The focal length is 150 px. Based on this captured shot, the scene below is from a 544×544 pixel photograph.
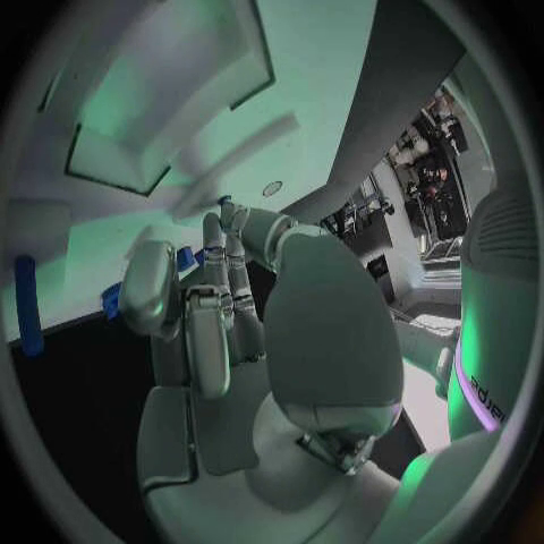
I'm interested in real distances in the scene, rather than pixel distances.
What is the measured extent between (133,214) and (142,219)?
1.0cm

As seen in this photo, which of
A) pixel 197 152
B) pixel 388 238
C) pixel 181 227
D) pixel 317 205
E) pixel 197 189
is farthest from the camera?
pixel 388 238

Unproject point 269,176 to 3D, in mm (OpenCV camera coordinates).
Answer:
(1, -69, 128)

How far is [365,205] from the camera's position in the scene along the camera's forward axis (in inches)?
52.15

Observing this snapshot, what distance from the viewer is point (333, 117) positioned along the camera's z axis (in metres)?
0.09

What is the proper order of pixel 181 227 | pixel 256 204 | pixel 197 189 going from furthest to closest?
1. pixel 256 204
2. pixel 181 227
3. pixel 197 189

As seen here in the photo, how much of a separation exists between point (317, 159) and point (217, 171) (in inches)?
4.45

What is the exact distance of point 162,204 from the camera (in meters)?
0.09

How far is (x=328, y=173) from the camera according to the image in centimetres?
19.5

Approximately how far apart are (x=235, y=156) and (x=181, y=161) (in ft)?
0.11

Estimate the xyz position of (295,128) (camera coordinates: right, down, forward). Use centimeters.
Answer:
(1.9, -8.2, 9.0)

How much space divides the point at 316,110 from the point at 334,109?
0.061ft

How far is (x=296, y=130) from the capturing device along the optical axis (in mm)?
92

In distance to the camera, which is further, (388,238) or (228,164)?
(388,238)

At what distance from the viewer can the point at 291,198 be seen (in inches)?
8.71

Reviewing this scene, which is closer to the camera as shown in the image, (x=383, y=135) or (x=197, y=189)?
(x=197, y=189)

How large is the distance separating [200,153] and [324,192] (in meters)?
0.27

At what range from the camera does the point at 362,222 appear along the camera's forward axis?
1.41 meters

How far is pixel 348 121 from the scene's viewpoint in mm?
103

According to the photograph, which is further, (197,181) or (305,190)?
(305,190)

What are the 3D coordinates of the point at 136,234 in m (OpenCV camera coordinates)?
(-0.107, -0.025, 0.096)

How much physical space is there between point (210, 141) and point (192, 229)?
92mm

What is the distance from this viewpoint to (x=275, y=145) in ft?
0.31
